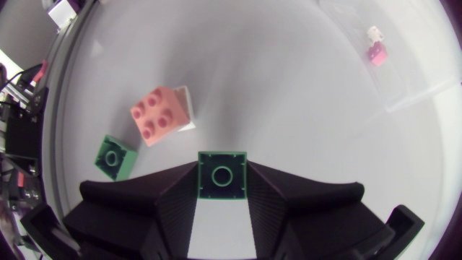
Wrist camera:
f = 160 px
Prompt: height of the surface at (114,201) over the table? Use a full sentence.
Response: The surface at (114,201) is 99 mm above the table.

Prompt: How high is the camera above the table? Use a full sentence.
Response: The camera is 141 mm above the table.

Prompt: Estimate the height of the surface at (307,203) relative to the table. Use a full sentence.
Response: Relative to the table, the height of the surface at (307,203) is 98 mm.

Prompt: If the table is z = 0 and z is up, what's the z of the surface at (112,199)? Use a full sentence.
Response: Relative to the table, the height of the surface at (112,199) is 99 mm.

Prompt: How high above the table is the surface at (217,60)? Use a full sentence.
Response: Relative to the table, the height of the surface at (217,60) is 0 mm.

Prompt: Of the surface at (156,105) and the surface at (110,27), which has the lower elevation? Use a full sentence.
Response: Of the surface at (156,105) and the surface at (110,27), the surface at (110,27) is lower.

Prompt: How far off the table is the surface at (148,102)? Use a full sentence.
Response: Relative to the table, the height of the surface at (148,102) is 46 mm.

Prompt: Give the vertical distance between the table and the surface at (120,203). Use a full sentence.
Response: Measured up from the table, the surface at (120,203) is at 98 mm.

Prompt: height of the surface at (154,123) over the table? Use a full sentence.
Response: The surface at (154,123) is 39 mm above the table.

